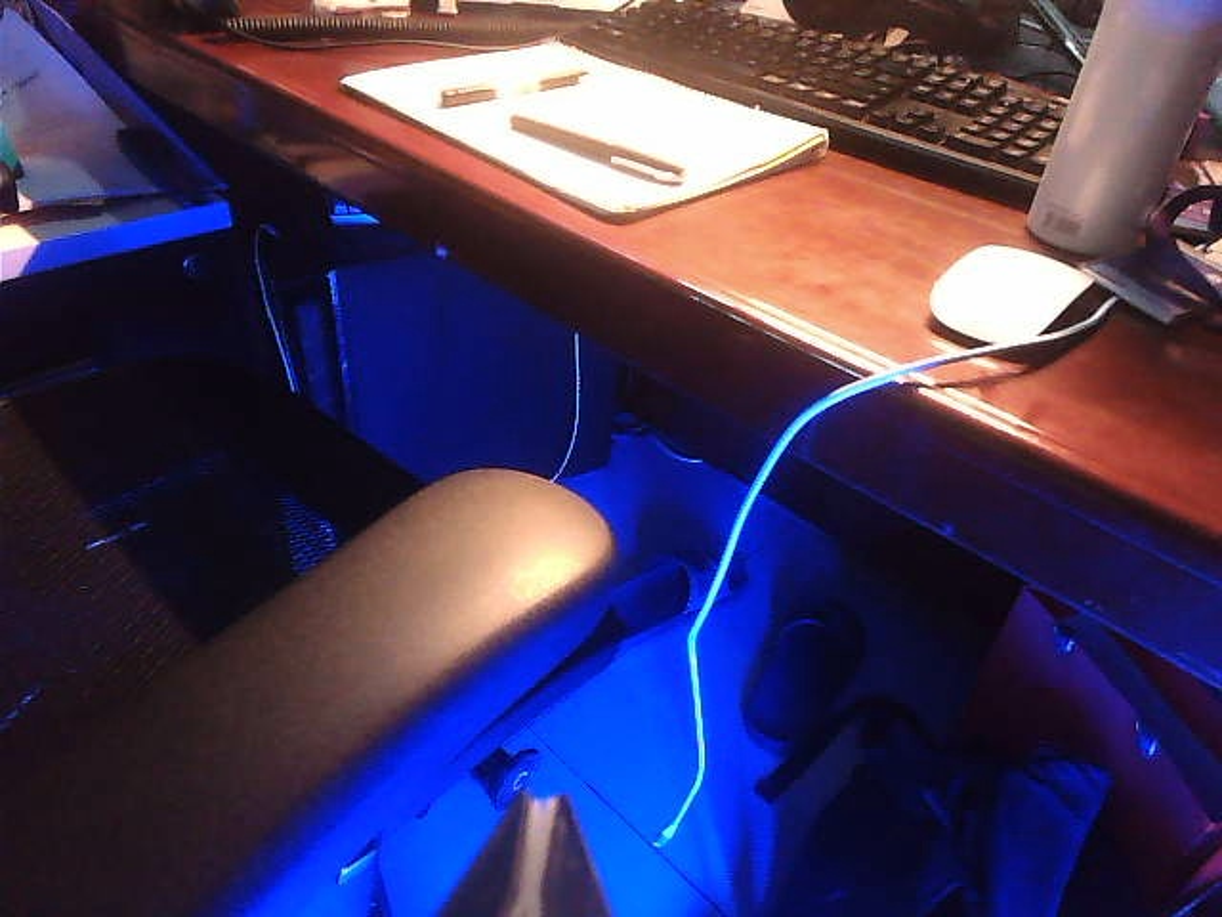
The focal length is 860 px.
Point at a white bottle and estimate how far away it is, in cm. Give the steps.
Pixel: (1152, 65)
Edge pixels: (1071, 99), (1184, 140)
Apparent size = sqrt((1184 - 1071)^2 + (140 - 99)^2) = 120 px
Physical size ≈ 6.3 cm
Distance from the camera = focal length * physical size / apparent size = 860 * 6.3 / 120 = 45.1 cm
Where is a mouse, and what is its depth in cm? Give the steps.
Pixel: (1003, 295)
Edge pixels: (944, 275), (1060, 314)
Apparent size = sqrt((1060 - 944)^2 + (314 - 275)^2) = 122 px
Physical size ≈ 6.0 cm
Distance from the camera = focal length * physical size / apparent size = 860 * 6.0 / 122 = 42.3 cm
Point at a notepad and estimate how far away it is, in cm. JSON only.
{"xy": [718, 142], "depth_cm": 59.3}
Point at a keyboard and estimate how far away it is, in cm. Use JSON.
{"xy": [923, 113], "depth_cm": 63.4}
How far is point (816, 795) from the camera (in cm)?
109.2
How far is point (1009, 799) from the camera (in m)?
0.732
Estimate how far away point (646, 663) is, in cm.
124.3
